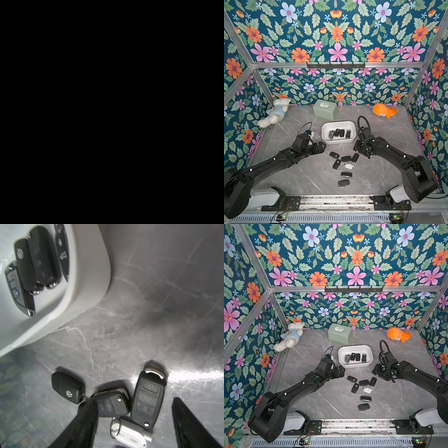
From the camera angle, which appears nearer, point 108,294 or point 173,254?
point 173,254

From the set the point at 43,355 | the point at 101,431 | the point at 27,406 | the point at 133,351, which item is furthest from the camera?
the point at 27,406

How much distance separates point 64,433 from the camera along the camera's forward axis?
7.0cm

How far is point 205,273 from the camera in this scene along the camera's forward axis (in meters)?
0.10

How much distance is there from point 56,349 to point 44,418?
7.38 inches

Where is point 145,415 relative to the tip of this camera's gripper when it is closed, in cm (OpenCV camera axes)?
(2.5, 3.9, 5.2)

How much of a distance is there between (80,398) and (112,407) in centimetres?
6.4

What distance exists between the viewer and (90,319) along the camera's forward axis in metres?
0.18

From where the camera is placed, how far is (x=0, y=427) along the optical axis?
50.5 centimetres

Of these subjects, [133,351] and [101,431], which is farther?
[101,431]

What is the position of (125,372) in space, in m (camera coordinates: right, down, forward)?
(0.019, 0.046, 0.169)

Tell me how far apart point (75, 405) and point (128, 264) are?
0.23m

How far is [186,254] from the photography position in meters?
0.10

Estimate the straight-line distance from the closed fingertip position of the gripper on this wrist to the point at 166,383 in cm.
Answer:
6.1

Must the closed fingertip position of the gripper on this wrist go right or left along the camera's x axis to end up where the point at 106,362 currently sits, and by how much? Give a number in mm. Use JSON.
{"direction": "left", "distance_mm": 22}

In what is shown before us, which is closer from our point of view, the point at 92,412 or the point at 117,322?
the point at 92,412

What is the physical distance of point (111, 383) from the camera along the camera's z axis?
187mm

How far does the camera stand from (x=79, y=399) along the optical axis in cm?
21.2

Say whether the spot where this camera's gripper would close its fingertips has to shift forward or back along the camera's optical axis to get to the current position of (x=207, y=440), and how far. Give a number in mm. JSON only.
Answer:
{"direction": "back", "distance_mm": 42}

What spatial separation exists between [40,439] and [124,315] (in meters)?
0.39

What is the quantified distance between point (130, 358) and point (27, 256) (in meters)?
0.19

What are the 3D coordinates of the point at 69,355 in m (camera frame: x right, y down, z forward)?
(-0.067, 0.031, 0.221)

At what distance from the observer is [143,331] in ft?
0.46

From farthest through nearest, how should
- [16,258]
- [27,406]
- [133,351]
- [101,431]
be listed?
[27,406] → [101,431] → [16,258] → [133,351]

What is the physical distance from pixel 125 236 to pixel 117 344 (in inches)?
4.44

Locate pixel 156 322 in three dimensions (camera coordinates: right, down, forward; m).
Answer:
(0.049, -0.013, 0.131)

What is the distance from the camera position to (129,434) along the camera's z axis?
0.17 metres
